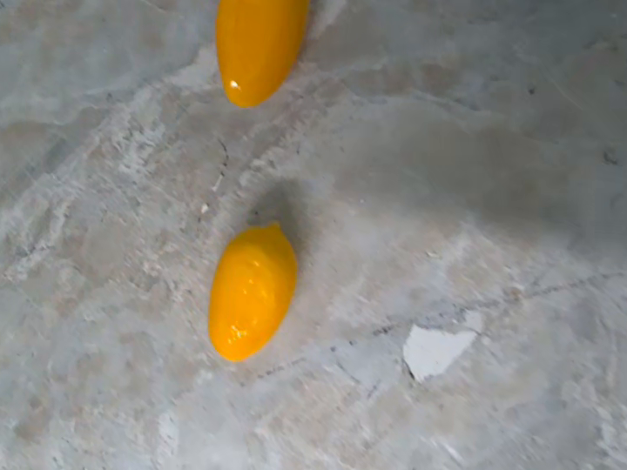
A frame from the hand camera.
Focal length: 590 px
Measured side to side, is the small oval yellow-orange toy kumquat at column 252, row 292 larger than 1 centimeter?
yep
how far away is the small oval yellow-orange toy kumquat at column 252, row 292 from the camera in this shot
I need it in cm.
around 15.9 centimeters
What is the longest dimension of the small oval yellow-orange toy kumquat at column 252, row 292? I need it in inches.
around 1.5 inches
